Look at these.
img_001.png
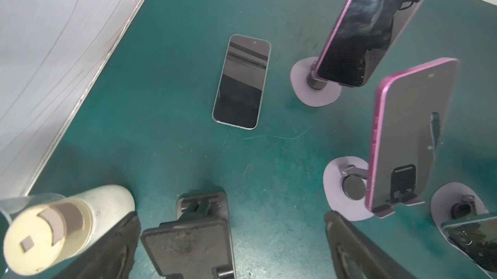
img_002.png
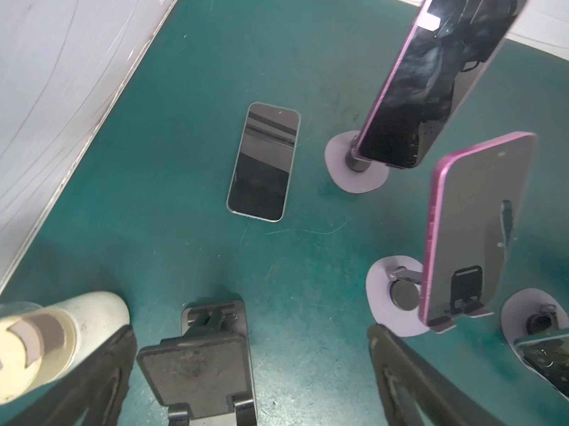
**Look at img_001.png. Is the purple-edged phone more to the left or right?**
right

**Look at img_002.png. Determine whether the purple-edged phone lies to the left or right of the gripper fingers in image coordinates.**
right

